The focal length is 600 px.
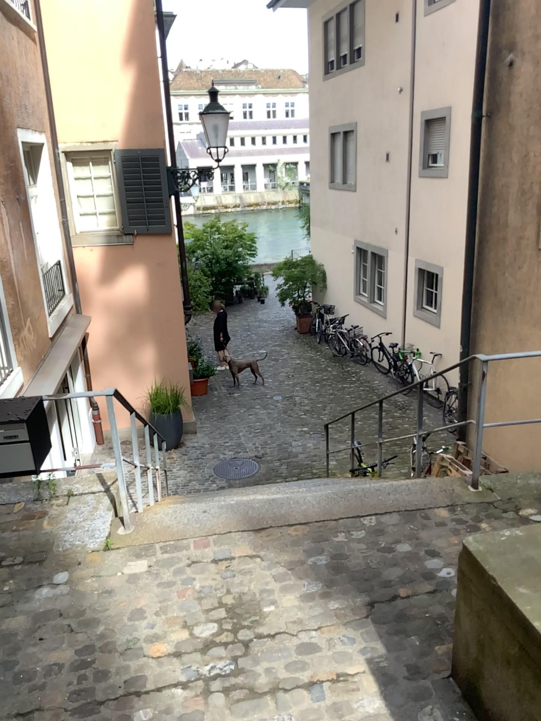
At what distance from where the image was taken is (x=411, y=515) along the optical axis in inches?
142

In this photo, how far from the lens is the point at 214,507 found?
12.4ft

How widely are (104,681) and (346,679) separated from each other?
1.01m

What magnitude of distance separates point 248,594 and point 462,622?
112 centimetres

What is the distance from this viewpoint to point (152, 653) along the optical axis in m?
2.65

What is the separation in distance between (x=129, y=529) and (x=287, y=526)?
946mm

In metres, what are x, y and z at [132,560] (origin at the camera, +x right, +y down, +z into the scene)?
(-0.75, 1.14, 3.29)

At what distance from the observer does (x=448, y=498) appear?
374cm

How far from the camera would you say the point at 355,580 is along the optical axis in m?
3.05

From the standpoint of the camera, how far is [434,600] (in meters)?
2.87

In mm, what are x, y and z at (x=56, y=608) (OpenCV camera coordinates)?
(-1054, 1266, 2955)

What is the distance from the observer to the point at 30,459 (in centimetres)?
308

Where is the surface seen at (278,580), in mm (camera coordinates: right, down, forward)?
(50, 1175, 3082)

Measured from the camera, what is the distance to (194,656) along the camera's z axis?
8.61ft

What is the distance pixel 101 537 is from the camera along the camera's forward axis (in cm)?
351
